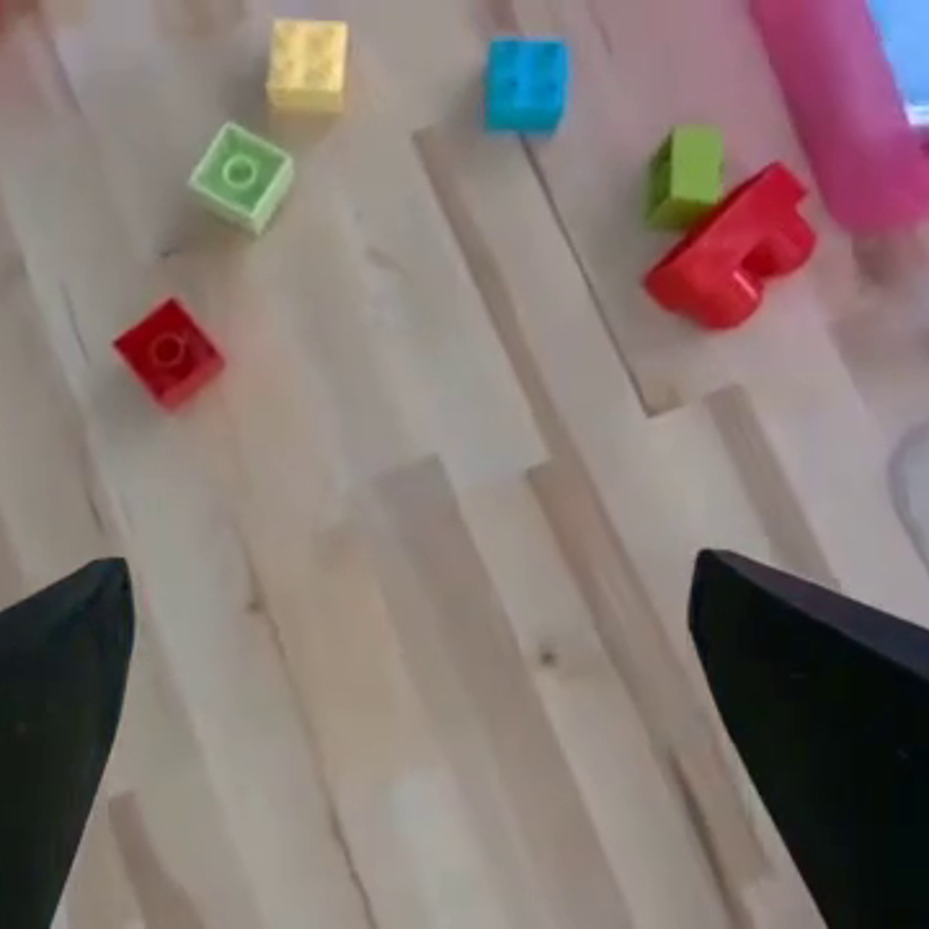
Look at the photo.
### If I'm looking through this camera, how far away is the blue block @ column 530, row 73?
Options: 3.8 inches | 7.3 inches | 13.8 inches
13.8 inches

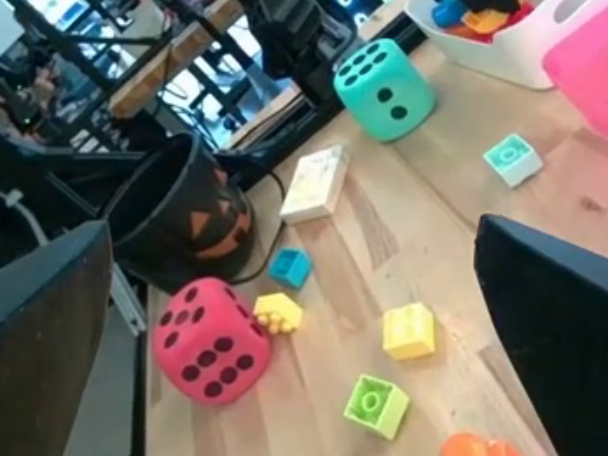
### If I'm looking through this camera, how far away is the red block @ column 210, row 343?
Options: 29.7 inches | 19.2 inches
19.2 inches

